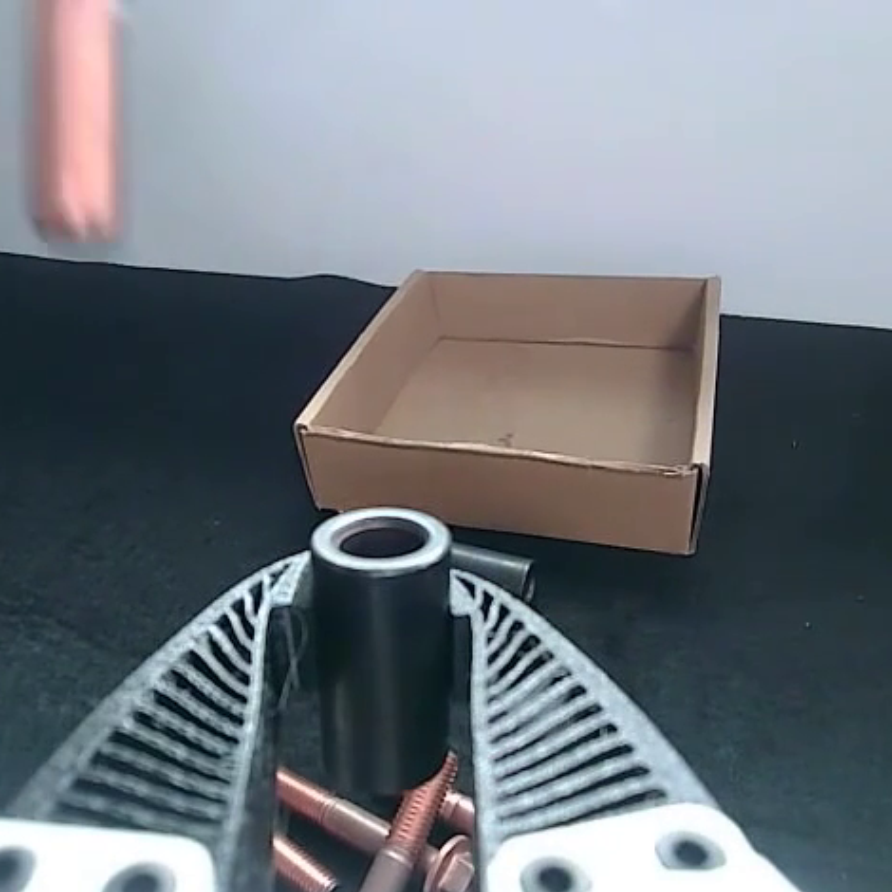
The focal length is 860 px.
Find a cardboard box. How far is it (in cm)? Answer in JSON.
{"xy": [501, 403], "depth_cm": 43.2}
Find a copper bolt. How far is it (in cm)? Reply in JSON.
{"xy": [393, 864], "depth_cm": 21.8}
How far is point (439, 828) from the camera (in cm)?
23.4
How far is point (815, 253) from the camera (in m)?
0.43
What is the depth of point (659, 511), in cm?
30.9
